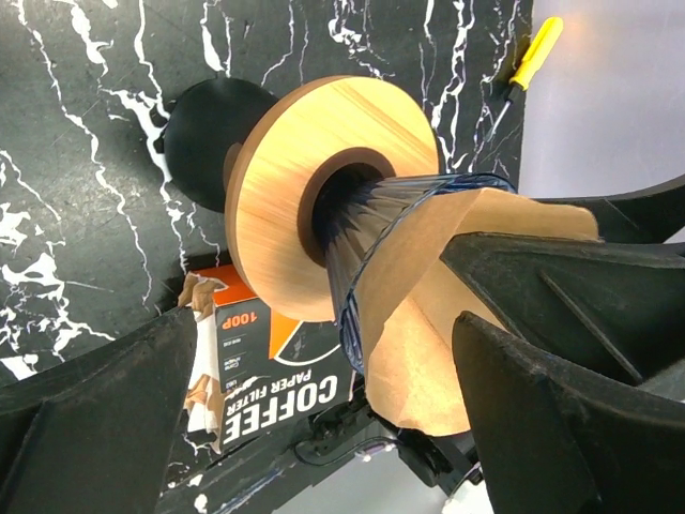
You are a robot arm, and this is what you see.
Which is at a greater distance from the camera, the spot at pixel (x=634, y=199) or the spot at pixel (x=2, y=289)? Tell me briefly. It would be the spot at pixel (x=2, y=289).
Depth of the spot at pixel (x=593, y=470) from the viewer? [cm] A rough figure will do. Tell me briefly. The depth is 7 centimeters.
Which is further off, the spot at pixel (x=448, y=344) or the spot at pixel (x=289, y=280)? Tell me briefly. The spot at pixel (x=289, y=280) is deeper.
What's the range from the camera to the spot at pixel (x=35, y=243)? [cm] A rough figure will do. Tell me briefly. I'd say 27 centimeters.
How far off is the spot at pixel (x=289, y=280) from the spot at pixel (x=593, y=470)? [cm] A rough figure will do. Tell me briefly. It comes to 16 centimeters.
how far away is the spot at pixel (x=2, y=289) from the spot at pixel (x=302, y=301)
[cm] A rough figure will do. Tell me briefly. Around 19 centimeters, point to point.
